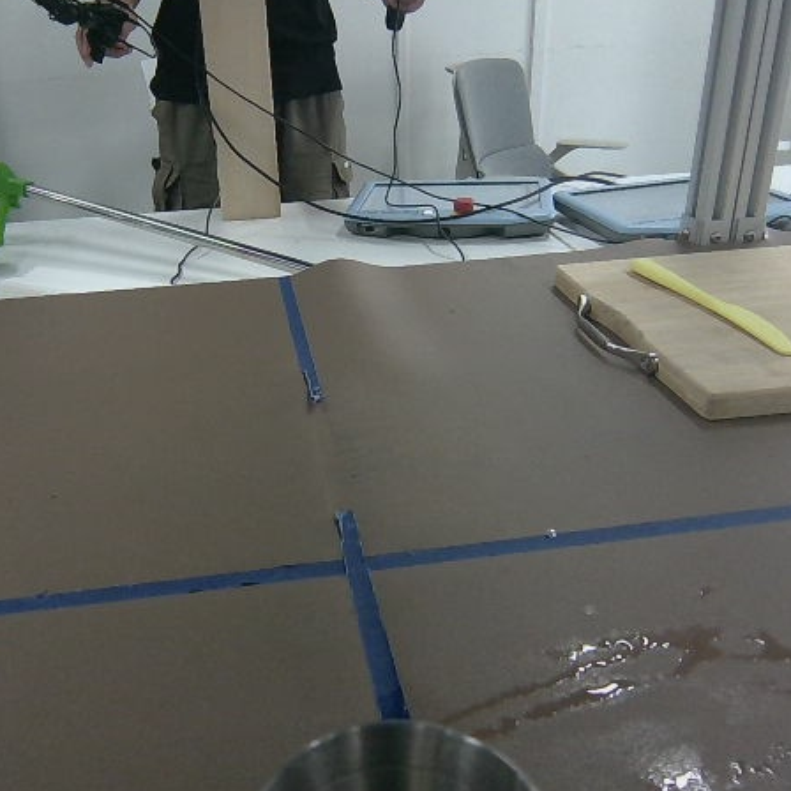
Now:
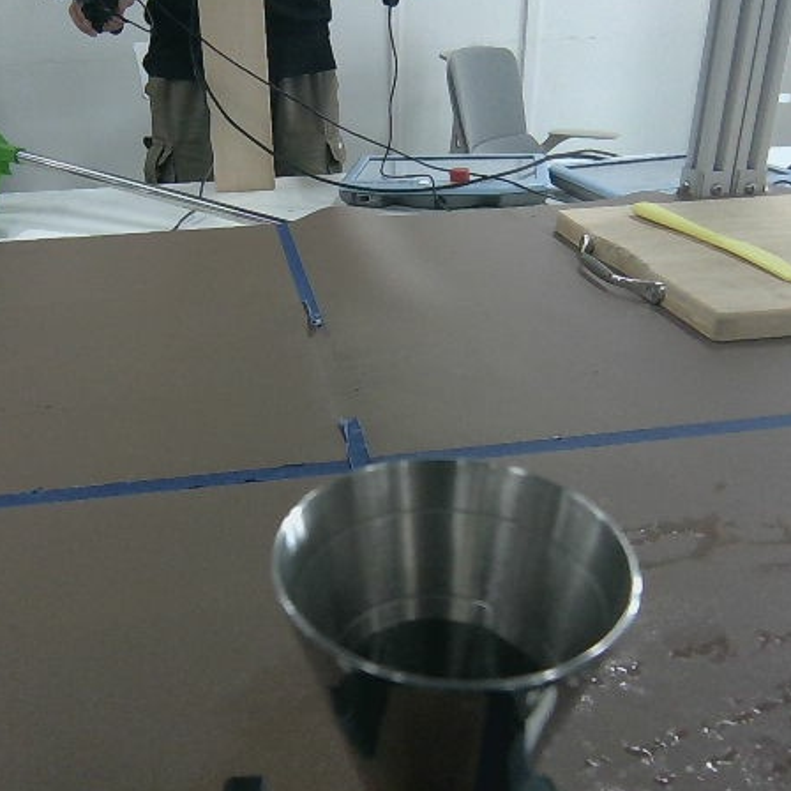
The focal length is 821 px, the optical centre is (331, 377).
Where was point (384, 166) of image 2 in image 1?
[389, 194]
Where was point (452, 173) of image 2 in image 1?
[456, 204]
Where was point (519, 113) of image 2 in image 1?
[527, 125]
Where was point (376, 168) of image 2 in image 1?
[382, 196]
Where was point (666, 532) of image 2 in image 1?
[649, 645]
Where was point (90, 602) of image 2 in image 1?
[93, 724]
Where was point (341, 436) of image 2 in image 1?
[336, 532]
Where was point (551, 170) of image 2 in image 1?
[555, 197]
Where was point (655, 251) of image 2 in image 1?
[651, 316]
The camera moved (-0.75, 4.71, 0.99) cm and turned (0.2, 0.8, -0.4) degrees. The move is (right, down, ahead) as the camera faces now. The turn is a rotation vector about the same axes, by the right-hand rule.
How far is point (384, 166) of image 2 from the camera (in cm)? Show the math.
Match in image 1: (389, 194)
Lens distortion: small
Without the rotation = (389, 194) rotated by (-0.2, -0.8, 0.4) degrees = (379, 198)
Parallax in y = 198 - 166 = 32 px
Pixels from centre = 198 - 377 = -179 px
Depth = (focal length * move down - pixels from centre * move ahead) / parallax = (821 * 4.71 - (-179) * 0.99) / 32 = (3866.91 - (-177.21)) / 32 = 4044.12 / 32 = 126.4 cm
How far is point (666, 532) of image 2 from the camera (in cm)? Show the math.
Match in image 1: (649, 645)
Lens distortion: small
Without the rotation = (649, 645) rotated by (-0.2, -0.8, 0.4) degrees = (634, 649)
Parallax in y = 649 - 532 = 117 px
Pixels from centre = 649 - 377 = 272 px
Depth = (focal length * move down - pixels from centre * move ahead) / parallax = (821 * 4.71 - 272 * 0.99) / 117 = (3866.91 - 269.28) / 117 = 3597.63 / 117 = 30.7 cm
